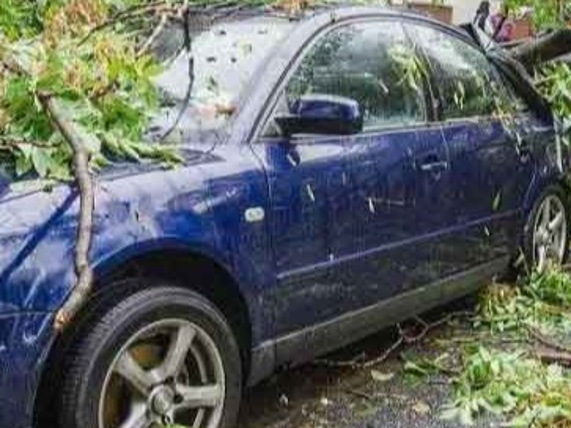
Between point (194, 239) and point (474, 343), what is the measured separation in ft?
6.58

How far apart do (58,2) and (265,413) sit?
80.0 inches

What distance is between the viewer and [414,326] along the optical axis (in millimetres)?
4603

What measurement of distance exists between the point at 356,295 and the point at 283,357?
457 mm

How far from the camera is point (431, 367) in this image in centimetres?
409

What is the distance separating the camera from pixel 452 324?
4.69 metres

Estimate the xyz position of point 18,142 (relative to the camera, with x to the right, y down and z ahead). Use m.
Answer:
(-0.80, -0.21, 2.71)

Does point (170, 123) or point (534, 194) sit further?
point (534, 194)

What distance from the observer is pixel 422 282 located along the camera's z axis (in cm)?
400

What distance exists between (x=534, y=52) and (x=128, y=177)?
12.1ft

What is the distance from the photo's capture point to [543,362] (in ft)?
13.3

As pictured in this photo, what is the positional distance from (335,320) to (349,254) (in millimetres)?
258

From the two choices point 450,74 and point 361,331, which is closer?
point 361,331

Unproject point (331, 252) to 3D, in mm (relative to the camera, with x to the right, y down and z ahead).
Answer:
(169, 144, 3424)

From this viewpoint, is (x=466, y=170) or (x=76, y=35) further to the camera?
(x=466, y=170)

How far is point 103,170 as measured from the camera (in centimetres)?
274

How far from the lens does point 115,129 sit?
2.97 m

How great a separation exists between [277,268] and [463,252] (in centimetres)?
138

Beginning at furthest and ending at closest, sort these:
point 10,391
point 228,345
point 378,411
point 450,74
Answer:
point 450,74 → point 378,411 → point 228,345 → point 10,391

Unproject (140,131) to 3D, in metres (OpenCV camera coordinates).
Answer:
(-0.49, -0.28, 3.06)

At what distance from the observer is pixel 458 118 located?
14.1 feet

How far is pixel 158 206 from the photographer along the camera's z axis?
2.75 metres

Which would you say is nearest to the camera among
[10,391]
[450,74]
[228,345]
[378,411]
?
[10,391]
